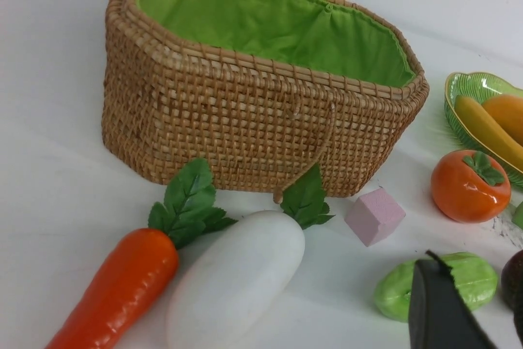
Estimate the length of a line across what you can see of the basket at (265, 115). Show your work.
Actual span ≈ 26.0 cm
Opposite edges: (104, 100), (424, 101)
Apparent span = √((424 - 104)² + (101 - 100)²) = 320 px
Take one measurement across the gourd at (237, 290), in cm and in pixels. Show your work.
Actual span ≈ 5.5 cm
Opposite edges: (202, 255), (262, 314)
Apparent span = √((262 - 202)² + (314 - 255)²) = 84 px
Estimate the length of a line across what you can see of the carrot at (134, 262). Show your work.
Actual span ≈ 4.1 cm
Opposite edges: (116, 245), (163, 291)
Apparent span = √((163 - 116)² + (291 - 245)²) = 66 px
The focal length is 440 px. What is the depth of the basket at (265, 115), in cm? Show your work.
Distance from the camera = focal length × actual span / apparent span = 440 × 26.0 / 320 = 35.8 cm
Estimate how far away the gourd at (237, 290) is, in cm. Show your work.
Distance from the camera = focal length × actual span / apparent span = 440 × 5.5 / 84 = 28.8 cm
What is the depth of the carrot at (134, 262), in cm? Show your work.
Distance from the camera = focal length × actual span / apparent span = 440 × 4.1 / 66 = 27.3 cm
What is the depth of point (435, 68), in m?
0.732
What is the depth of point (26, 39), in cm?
41.6
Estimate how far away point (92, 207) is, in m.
0.323
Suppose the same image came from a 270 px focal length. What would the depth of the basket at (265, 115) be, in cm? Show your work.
Distance from the camera = focal length × actual span / apparent span = 270 × 26.0 / 320 = 21.9 cm
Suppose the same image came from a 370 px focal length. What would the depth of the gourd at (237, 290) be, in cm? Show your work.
Distance from the camera = focal length × actual span / apparent span = 370 × 5.5 / 84 = 24.2 cm
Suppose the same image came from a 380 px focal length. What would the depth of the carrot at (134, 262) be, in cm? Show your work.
Distance from the camera = focal length × actual span / apparent span = 380 × 4.1 / 66 = 23.6 cm
